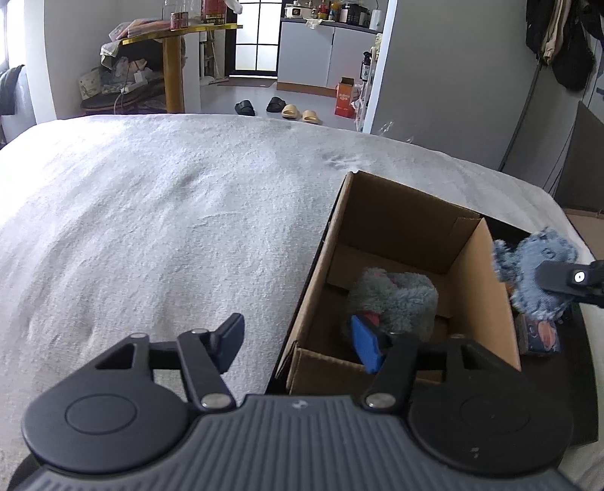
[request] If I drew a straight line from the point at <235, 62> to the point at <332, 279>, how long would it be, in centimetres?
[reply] approximately 326.8 cm
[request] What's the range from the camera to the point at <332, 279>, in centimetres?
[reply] approximately 27.9 cm
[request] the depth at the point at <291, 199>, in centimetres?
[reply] approximately 40.1 cm
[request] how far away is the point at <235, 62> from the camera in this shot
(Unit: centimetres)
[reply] approximately 260.8 cm
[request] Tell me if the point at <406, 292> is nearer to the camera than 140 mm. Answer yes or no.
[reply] no
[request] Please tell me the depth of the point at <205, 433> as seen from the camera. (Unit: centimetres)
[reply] approximately 4.7 cm
